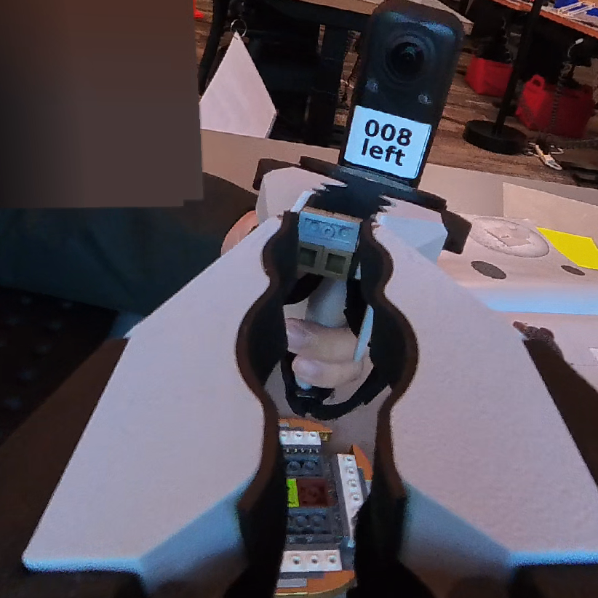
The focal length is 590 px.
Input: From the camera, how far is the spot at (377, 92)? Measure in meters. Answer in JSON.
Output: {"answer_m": 0.278}
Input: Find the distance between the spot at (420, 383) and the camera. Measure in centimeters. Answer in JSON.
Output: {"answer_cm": 8.6}
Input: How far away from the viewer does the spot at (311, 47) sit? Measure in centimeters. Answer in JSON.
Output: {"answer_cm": 191.8}
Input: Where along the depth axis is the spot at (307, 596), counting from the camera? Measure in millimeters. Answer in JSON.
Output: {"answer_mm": 252}
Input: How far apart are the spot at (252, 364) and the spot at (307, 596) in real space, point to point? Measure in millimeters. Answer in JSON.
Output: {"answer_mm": 193}
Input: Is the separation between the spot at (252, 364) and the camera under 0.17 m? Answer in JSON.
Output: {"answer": true}
